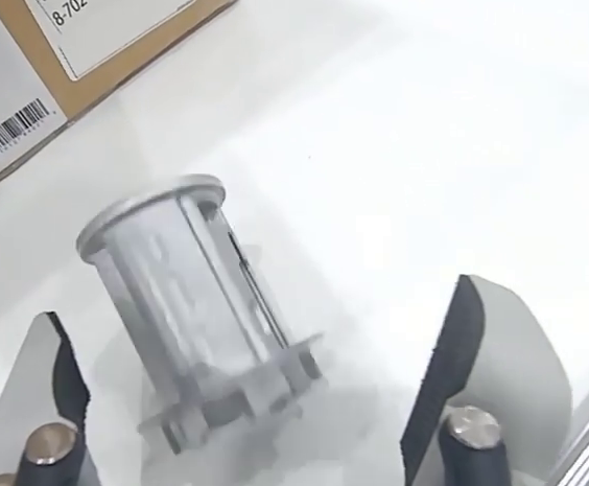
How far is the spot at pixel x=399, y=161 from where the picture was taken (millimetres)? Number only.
197
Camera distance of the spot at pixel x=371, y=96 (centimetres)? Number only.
21.5
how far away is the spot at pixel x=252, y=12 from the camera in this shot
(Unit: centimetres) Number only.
25.5
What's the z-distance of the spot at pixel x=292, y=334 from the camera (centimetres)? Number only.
17.1
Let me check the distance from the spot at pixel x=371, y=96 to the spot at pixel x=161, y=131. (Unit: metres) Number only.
0.093
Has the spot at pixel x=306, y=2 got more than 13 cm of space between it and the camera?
yes
